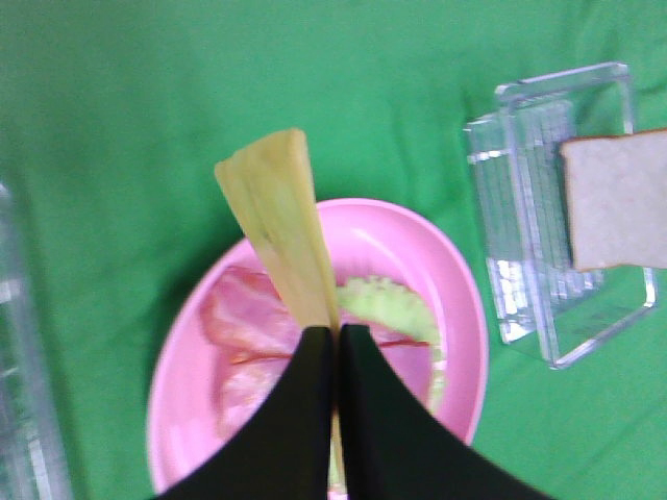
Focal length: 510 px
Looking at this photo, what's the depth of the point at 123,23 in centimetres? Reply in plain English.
25.6 cm, roughly.

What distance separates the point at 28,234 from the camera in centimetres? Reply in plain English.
Close to 23.5 cm.

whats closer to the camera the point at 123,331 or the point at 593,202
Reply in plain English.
Should be the point at 123,331.

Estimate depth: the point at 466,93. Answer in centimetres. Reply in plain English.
37.1 cm or so.

